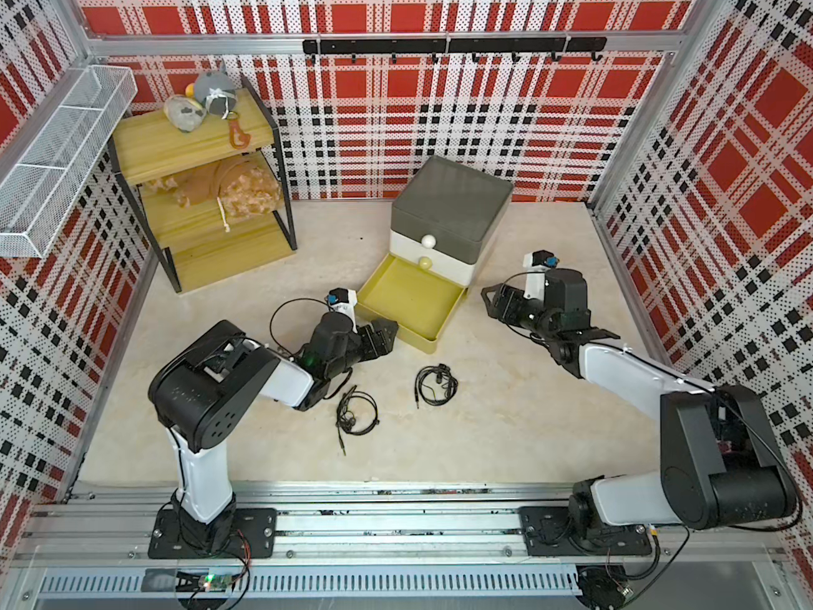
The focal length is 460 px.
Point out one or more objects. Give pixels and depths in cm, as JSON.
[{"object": "brown plush toy", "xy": [244, 186], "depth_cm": 89.9}, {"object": "wooden three-tier shelf", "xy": [209, 206], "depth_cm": 96.8}, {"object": "orange carabiner clip", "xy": [244, 141], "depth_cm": 86.8}]
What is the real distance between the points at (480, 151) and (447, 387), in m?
0.609
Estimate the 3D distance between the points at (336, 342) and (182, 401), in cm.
29.9
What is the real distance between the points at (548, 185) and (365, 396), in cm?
76.2
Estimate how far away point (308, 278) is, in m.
1.087
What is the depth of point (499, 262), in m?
1.117
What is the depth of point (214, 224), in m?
0.963
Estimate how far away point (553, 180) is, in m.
1.231
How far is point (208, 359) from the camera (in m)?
0.531
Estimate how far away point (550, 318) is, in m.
0.729
